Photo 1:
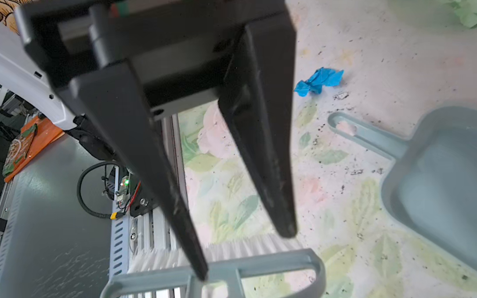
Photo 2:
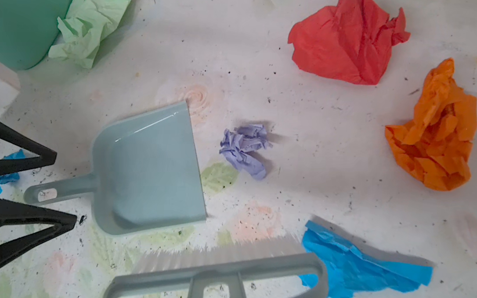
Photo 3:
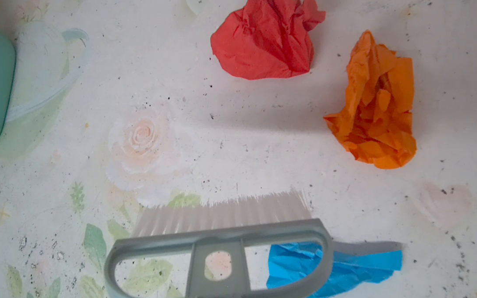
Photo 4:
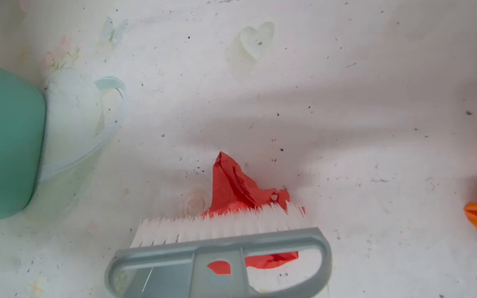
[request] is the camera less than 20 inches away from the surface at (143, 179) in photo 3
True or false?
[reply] true
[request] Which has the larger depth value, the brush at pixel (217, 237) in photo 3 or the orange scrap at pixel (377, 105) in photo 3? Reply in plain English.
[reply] My answer is the orange scrap.
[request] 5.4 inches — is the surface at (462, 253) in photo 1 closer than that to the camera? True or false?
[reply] false
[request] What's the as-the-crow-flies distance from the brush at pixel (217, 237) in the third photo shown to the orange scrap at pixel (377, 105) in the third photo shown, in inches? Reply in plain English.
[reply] Roughly 6.2 inches.
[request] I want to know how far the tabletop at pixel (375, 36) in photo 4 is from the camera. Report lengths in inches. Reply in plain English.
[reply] The tabletop at pixel (375, 36) in photo 4 sits about 9.1 inches away.
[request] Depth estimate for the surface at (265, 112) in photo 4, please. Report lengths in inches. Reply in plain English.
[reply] It's about 10.2 inches away.
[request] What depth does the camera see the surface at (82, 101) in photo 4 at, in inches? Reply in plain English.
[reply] Approximately 14.2 inches.
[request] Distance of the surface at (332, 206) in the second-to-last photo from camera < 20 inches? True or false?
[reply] true
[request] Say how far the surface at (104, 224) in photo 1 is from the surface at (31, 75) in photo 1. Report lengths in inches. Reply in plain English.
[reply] About 10.2 inches, straight-line.
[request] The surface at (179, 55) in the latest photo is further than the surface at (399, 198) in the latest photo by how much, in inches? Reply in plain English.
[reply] The surface at (179, 55) in the latest photo is farther by 4.0 inches.
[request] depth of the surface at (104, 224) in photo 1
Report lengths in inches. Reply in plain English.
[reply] About 19.4 inches.
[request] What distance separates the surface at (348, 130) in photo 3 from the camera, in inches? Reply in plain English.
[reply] Estimated at 8.4 inches.
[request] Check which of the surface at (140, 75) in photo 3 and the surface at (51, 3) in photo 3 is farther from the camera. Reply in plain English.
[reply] The surface at (51, 3) in photo 3, I'd say.
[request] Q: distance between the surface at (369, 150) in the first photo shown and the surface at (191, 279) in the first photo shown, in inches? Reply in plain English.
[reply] I'd say 10.6 inches.
